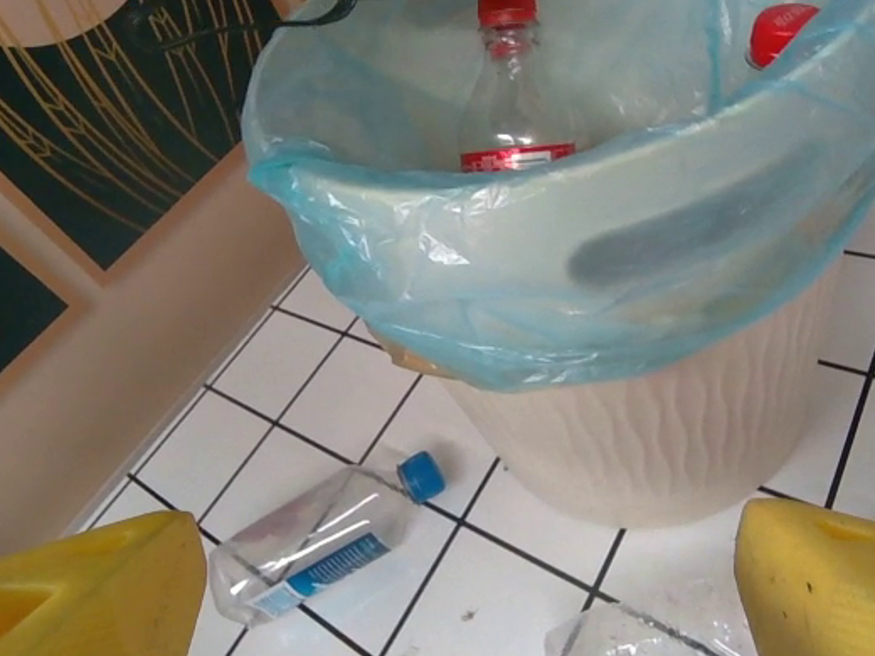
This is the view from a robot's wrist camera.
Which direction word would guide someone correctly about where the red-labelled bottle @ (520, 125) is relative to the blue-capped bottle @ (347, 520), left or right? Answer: right
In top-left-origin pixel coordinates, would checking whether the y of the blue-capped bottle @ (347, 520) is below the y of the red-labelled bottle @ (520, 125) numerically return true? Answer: no
